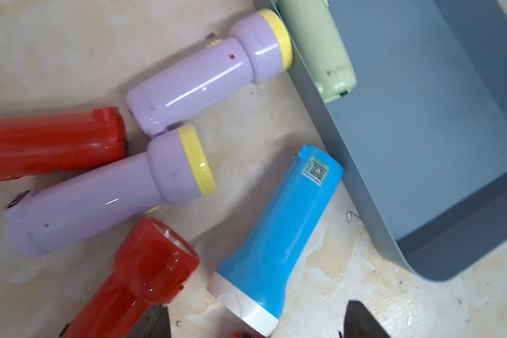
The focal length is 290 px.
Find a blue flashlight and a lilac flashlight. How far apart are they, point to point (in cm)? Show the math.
Blue flashlight: at (249, 280), depth ≈ 16.6 cm
Lilac flashlight: at (252, 55), depth ≈ 20.6 cm
Gap across the image ≈ 13.2 cm
Depth gap = 20.6 - 16.6 = 4.0 cm
Distance = √(gap across the image² + depth gap²) = √(13.2² + 4.0²) = 13.8 cm
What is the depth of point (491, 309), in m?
0.23
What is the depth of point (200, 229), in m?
0.21
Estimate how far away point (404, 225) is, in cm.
23.1
